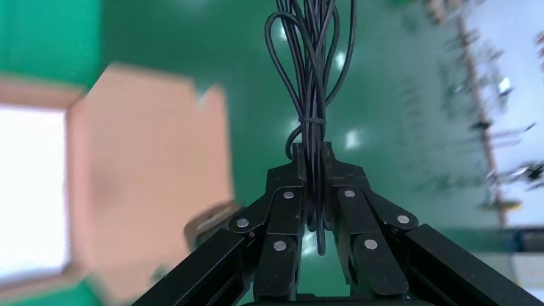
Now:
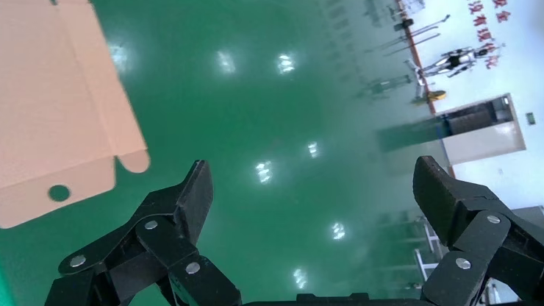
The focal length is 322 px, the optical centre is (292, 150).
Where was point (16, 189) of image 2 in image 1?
[127, 273]
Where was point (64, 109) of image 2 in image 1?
[180, 202]
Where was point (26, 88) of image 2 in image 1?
[158, 182]
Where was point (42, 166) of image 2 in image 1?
[151, 253]
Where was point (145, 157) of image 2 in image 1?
hidden
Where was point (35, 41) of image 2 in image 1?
[176, 141]
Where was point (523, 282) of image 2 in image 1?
on the gripper
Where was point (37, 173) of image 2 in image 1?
[146, 259]
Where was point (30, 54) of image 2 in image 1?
[169, 152]
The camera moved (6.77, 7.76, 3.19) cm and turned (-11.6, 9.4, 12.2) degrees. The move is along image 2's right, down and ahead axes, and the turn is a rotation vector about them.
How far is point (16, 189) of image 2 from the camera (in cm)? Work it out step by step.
Same point in image 1: (127, 273)
Lens distortion: small
Corrected for the turn = (127, 273) rotated by (11.6, -9.4, -12.2) degrees = (93, 249)
Parallax in x = 93 - 16 = 77 px
Pixels from centre = 93 - 292 = -199 px
Depth = (focal length * move right - pixels from centre * move ahead) / parallax = (322 * 6.77 - (-199) * 3.19) / 77 = (2179.94 - (-634.81)) / 77 = 2814.75 / 77 = 36.6 cm
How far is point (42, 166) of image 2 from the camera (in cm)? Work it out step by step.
Same point in image 1: (151, 253)
Lens distortion: small
Corrected for the turn = (151, 253) rotated by (11.6, -9.4, -12.2) degrees = (113, 224)
Parallax in x = 113 - 42 = 71 px
Pixels from centre = 113 - 292 = -179 px
Depth = (focal length * move right - pixels from centre * move ahead) / parallax = (322 * 6.77 - (-179) * 3.19) / 71 = (2179.94 - (-571.01)) / 71 = 2750.95 / 71 = 38.7 cm
